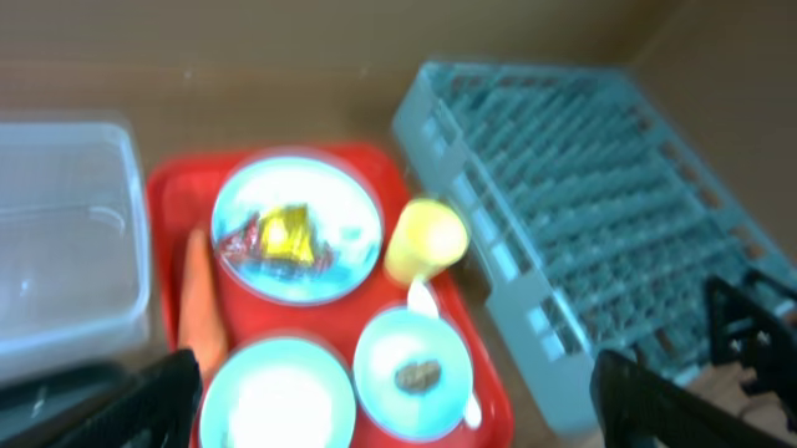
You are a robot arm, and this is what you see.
If the carrot located at (x=201, y=330) were knocked straight sideways toward the closer of the photo's left and right edges, which edge would it head for, left or right? Format: JSON
Answer:
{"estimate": "left"}
Suppose the picture is rotated 270 degrees counterclockwise. Is the carrot located at (x=201, y=330) then in the top or bottom half? Format: JSON
Answer:
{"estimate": "top"}
